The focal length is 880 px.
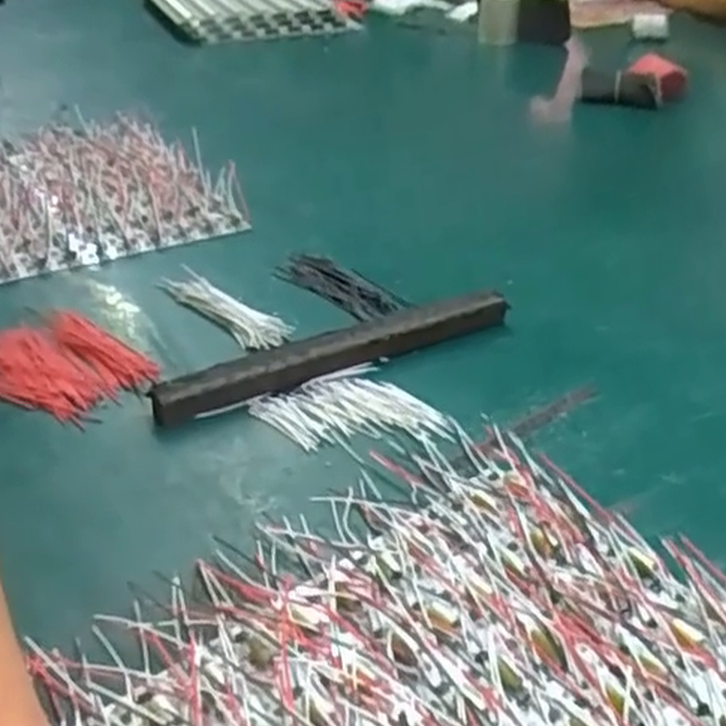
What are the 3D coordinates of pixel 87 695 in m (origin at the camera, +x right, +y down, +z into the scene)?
(-0.101, 0.122, 0.319)

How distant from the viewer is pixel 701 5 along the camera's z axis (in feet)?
4.901

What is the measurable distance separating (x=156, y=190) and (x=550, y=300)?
0.345m

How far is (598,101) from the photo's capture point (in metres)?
1.026

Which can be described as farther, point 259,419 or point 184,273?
point 184,273

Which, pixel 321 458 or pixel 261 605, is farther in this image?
pixel 321 458

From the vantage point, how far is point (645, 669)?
13.71 inches

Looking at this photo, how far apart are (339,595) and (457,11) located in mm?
1316

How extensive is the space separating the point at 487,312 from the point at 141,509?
26.6cm

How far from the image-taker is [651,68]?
107.0cm

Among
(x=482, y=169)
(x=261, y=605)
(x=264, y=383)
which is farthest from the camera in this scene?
(x=482, y=169)

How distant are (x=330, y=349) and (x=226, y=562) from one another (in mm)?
169

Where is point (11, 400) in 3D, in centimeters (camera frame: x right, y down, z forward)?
(-20.1, 2.1, 49.3)

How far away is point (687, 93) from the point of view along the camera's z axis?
1046mm

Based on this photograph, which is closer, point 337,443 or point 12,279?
point 337,443

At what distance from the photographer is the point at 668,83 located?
3.446 feet

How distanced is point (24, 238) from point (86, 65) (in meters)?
0.573

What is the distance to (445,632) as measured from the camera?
1.183 ft

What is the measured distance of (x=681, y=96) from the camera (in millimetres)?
1045

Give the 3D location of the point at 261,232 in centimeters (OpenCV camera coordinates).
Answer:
(-8.3, -10.5, 70.6)

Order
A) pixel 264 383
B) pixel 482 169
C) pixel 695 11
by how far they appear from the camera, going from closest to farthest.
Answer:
pixel 264 383 < pixel 482 169 < pixel 695 11

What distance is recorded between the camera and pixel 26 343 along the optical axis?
54.4 centimetres

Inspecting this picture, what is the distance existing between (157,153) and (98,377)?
36.6 cm
